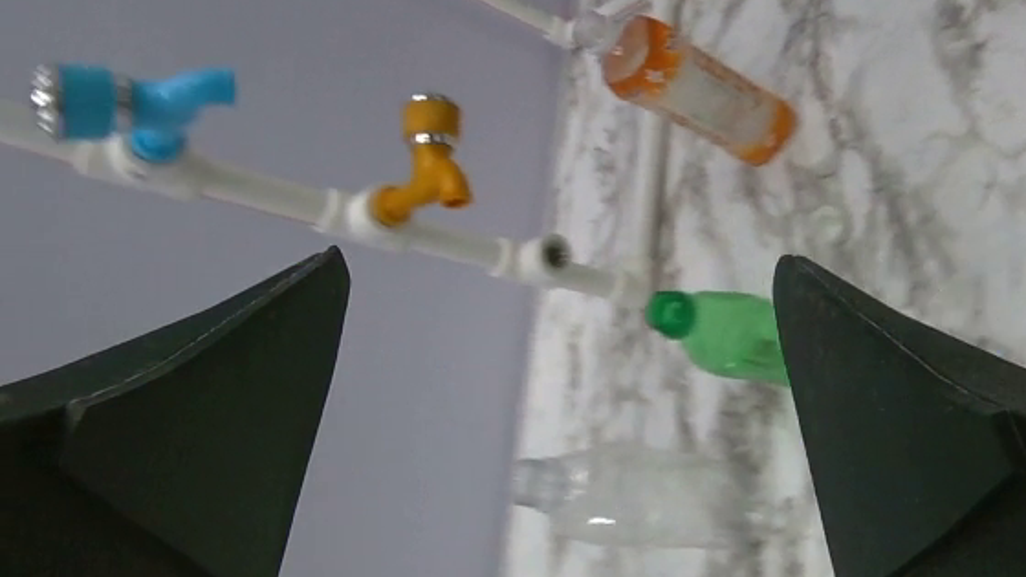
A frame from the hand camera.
Q1. After img = np.flipud(img), which side of the orange bottle located at 653,68 is the orange fitting located at 429,118 on, left or right?
A1. left

Q2. Suppose a toss meant for the orange fitting located at 429,118 hit the cap located at 669,310 instead. Did it go wide to the right or left of the target, as seen by the camera?
A2. right

Q3. If I poke the green bottle located at 726,330 on its left side, will it slide toward the centre of the photo?
A3. no

